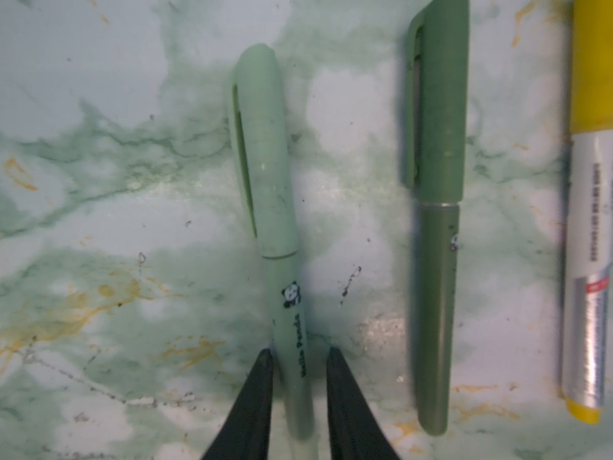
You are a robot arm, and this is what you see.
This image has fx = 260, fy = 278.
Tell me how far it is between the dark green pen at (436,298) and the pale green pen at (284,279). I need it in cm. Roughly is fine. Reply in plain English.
My estimate is 5 cm.

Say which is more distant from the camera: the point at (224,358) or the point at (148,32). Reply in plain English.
the point at (224,358)

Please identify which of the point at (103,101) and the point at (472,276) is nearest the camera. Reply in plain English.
the point at (103,101)

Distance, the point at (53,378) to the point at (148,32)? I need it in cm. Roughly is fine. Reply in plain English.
My estimate is 12 cm.

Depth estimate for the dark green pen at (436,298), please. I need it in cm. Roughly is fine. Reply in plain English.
It's 9 cm away.

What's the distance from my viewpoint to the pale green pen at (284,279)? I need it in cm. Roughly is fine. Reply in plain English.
8 cm or so.

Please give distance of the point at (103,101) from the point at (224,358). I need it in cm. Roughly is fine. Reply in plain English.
approx 9 cm

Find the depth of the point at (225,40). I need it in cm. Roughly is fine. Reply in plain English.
It's about 8 cm away.

